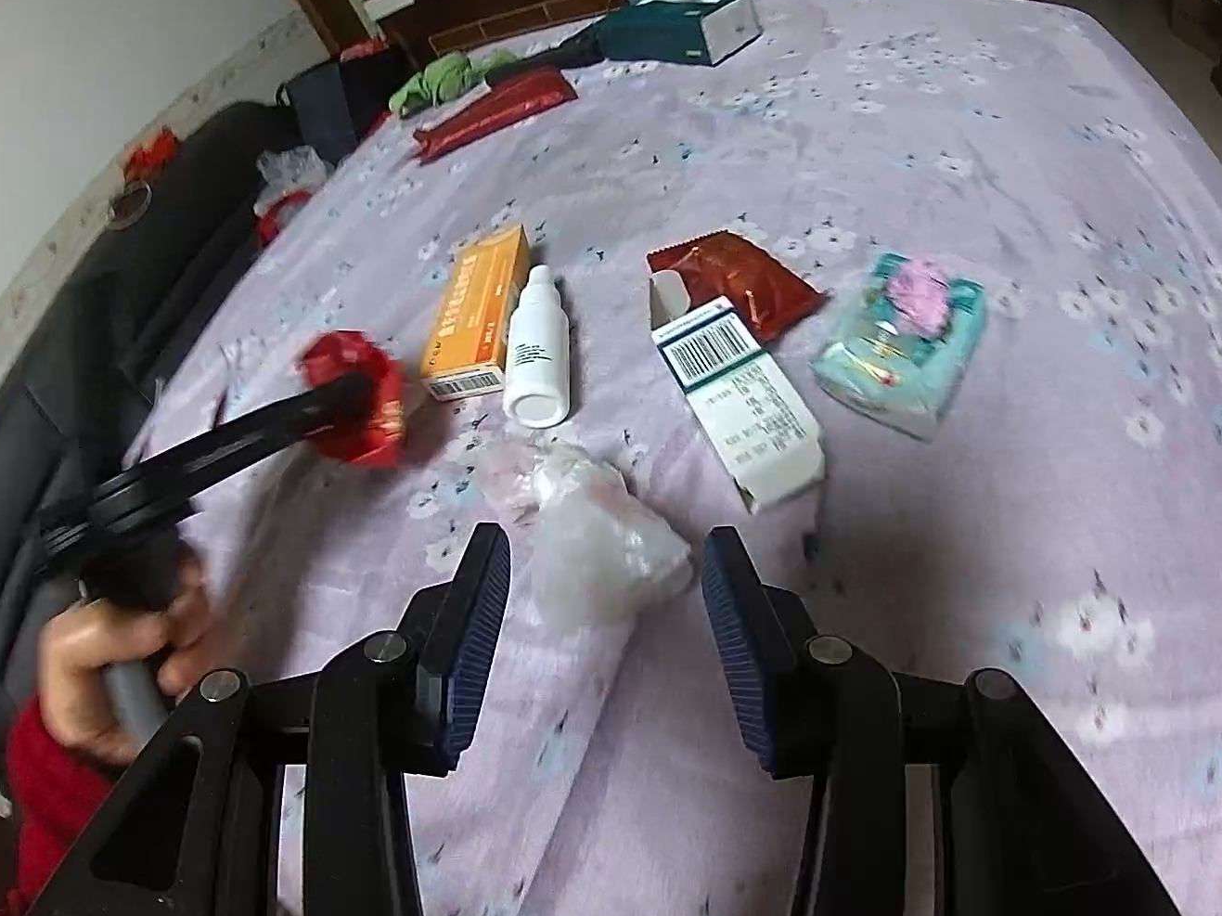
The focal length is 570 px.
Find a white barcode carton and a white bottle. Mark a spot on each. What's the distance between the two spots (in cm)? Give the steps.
White barcode carton: pixel (739, 393), depth ≈ 19.5 cm
White bottle: pixel (537, 346), depth ≈ 25.7 cm
Gap across the image ≈ 8.0 cm
Depth gap = 25.7 - 19.5 = 6.2 cm
Distance = sqrt(gap across the image^2 + depth gap^2) = sqrt(8.0^2 + 6.2^2) = 10.1 cm
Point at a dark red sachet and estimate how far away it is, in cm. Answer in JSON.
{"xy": [739, 281], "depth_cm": 23.7}
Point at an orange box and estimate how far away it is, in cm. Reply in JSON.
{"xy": [475, 314], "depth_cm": 29.4}
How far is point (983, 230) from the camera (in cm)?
24.2
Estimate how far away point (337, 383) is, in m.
0.252
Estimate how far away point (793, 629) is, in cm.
8.7
